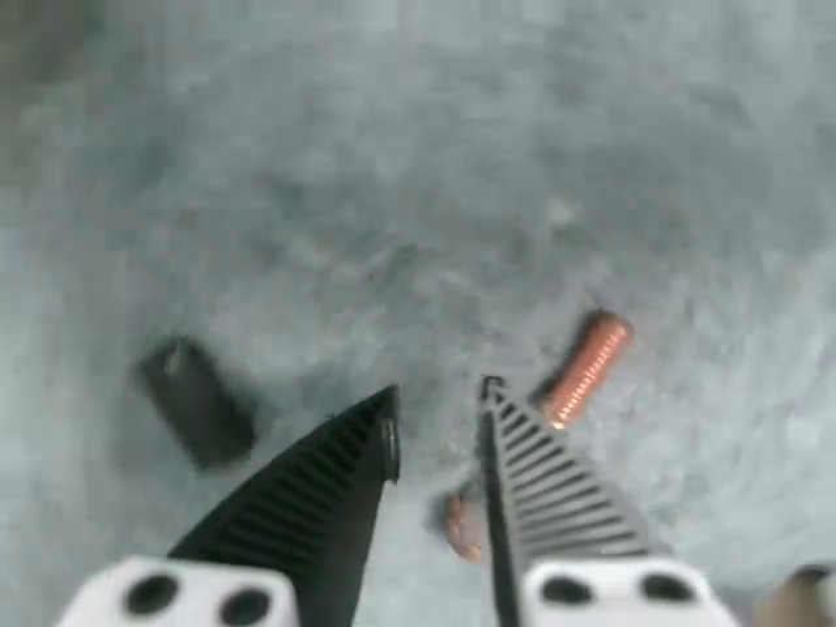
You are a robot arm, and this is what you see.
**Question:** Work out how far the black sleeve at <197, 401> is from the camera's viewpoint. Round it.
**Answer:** 15cm

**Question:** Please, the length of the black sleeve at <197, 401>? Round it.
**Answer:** 3cm

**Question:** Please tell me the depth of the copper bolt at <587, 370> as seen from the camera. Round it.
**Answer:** 14cm

